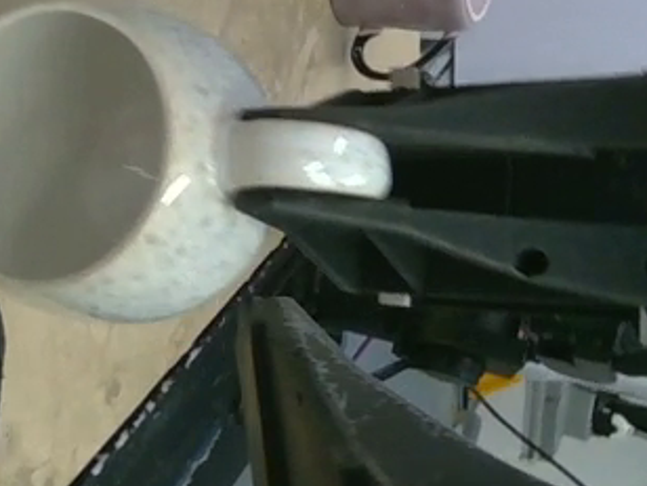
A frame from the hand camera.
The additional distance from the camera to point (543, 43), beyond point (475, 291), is fifty centimetres.
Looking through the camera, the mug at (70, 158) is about twenty-six centimetres away.
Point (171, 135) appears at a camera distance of twenty-two centimetres.
